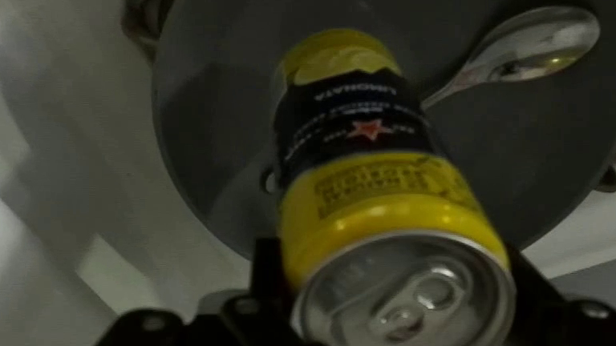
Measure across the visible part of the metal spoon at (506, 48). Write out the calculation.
True size ≈ 2.8 cm
Endpoints: (500, 24), (516, 81)
Apparent size = √((516 - 500)² + (81 - 24)²) = 59 px
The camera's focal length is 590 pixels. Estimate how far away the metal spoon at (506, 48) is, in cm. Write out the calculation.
Depth = focal length × true size / apparent size = 590 × 2.8 / 59 = 28.0 cm
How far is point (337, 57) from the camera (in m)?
0.204
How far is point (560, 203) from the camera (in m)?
0.284
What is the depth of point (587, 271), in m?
0.403
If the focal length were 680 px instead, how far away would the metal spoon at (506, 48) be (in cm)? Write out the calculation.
Depth = focal length × true size / apparent size = 680 × 2.8 / 59 = 32.3 cm
